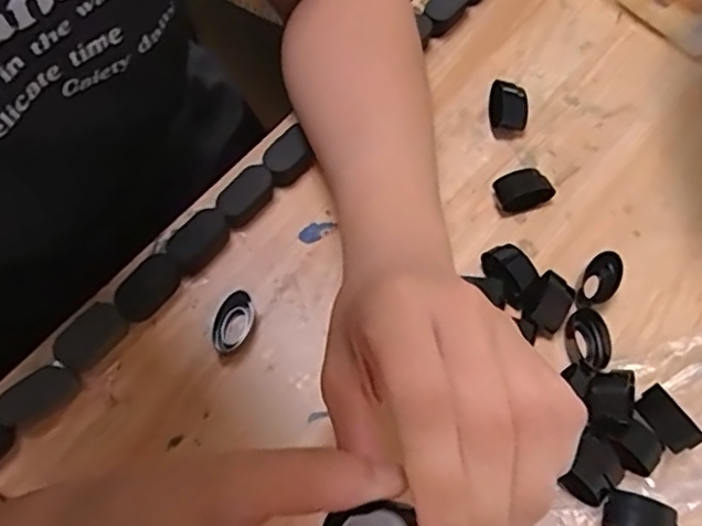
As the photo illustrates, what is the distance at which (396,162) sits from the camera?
11.69 inches

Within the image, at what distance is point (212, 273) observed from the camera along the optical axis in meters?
0.360

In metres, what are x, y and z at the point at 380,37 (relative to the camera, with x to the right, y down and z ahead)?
(0.015, -0.119, 0.342)

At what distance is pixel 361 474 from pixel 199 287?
0.194m

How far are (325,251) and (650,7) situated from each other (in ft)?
0.906

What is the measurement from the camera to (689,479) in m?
0.329

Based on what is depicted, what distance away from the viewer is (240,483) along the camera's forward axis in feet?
0.627

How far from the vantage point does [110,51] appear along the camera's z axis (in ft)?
1.049

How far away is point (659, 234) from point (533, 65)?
0.138 meters

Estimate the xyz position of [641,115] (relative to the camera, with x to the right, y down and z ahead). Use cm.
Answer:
(18.7, -9.5, 41.7)

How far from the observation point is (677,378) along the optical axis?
1.123ft

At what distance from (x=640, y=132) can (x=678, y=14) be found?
0.274 feet

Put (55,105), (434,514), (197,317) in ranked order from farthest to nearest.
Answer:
1. (197,317)
2. (55,105)
3. (434,514)

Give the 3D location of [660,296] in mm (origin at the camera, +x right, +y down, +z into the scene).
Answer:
(179, 19, 374)

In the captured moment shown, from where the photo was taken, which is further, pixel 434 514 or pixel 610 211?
pixel 610 211

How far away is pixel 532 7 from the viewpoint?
0.455 meters

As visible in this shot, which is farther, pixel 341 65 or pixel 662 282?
pixel 662 282

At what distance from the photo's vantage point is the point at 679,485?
12.91 inches

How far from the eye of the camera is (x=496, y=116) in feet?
1.331

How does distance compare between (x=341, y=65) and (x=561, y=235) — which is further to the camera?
(x=561, y=235)

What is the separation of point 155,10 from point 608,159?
282 millimetres

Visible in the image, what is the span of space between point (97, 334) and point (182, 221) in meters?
0.081

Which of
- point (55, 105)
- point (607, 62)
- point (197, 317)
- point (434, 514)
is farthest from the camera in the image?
point (607, 62)
